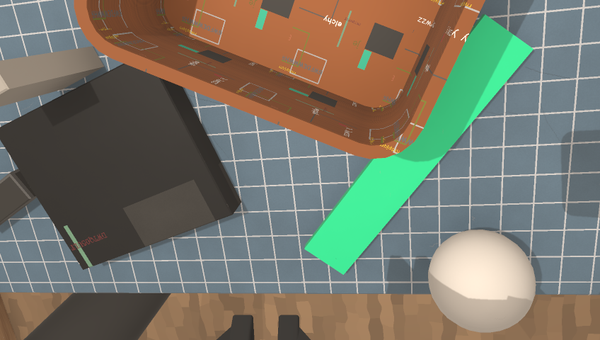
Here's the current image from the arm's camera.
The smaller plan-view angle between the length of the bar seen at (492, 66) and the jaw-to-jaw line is 57 deg.
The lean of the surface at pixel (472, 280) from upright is 54 deg.
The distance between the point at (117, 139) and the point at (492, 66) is 8.5 in.
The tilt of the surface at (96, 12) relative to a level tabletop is 90 deg.
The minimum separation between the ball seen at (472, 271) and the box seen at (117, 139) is 4.8 in.
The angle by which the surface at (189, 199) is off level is 0 deg.
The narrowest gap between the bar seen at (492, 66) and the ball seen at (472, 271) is 1.2 in.
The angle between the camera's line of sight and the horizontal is 68 deg.
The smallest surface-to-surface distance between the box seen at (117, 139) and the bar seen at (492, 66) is 2.0 in.
